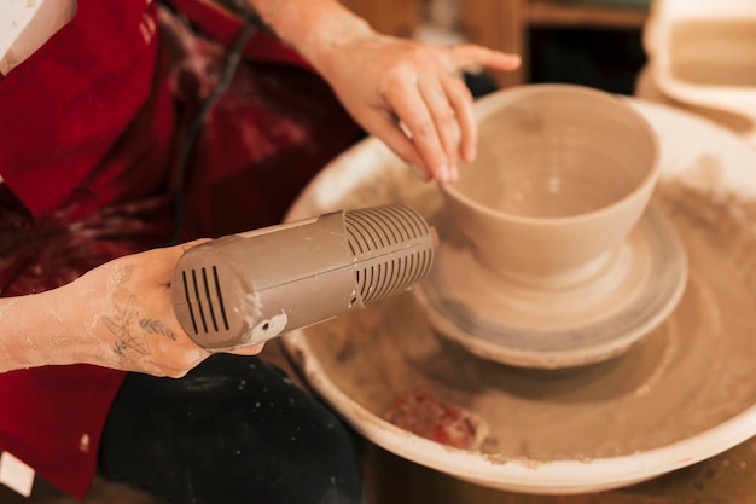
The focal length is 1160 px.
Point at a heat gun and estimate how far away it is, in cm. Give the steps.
Position in the image: (297, 274)
Opposite edges: (174, 308), (435, 236)
Size in the image = sqrt((435 - 174)**2 + (308 - 236)**2) = 271 px
True size ~ 20.0 cm
Distance = focal length * true size / size in the image = 1160 * 20.0 / 271 = 85.6 cm
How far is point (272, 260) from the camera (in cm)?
84.5
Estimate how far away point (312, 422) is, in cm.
99.3
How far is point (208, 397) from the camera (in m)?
0.991
